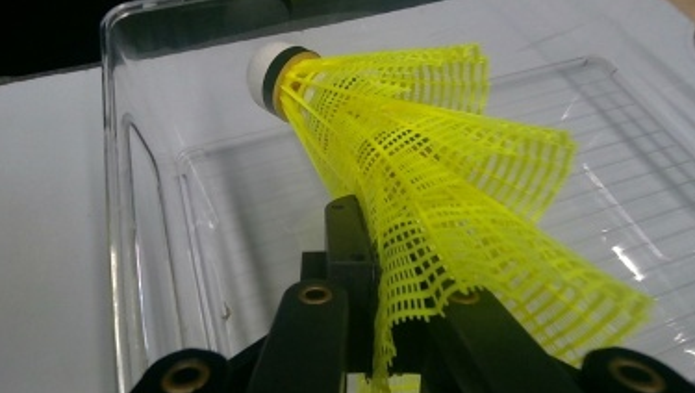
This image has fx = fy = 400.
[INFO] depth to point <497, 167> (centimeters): 11.7
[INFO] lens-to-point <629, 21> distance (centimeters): 27.1
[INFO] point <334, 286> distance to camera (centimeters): 7.4
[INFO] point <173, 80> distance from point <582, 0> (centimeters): 27.1
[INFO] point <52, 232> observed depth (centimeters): 16.6
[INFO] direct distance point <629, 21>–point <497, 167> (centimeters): 23.3
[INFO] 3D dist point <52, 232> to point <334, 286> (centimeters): 15.6
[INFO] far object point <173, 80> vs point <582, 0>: point <582, 0>
